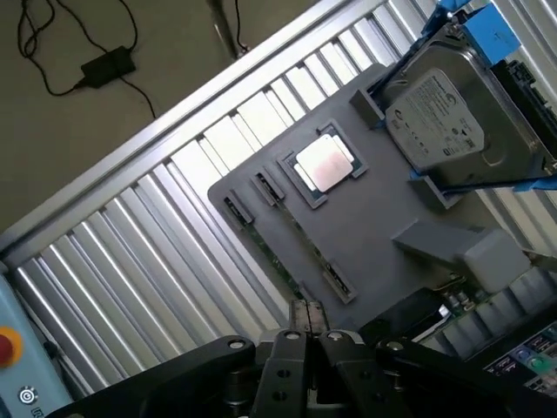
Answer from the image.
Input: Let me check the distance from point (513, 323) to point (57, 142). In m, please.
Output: Approximately 1.406 m
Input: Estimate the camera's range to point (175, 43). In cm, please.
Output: Approximately 119.2 cm
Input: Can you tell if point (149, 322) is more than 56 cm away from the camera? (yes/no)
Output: No
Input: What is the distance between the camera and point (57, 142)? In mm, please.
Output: Approximately 1224 mm
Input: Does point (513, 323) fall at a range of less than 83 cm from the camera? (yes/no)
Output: Yes
